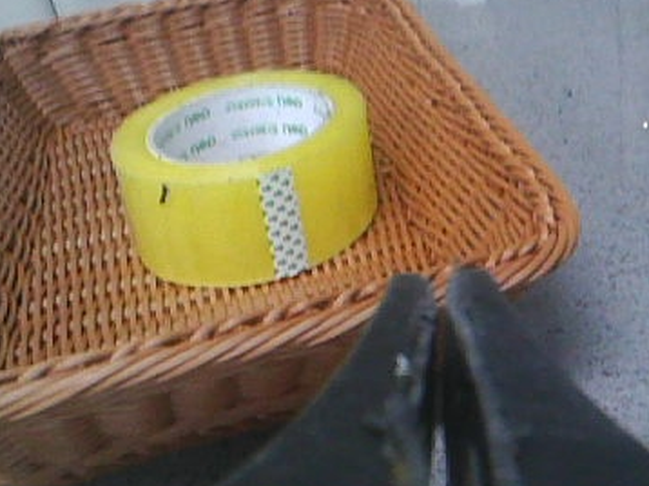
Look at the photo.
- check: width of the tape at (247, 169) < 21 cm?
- yes
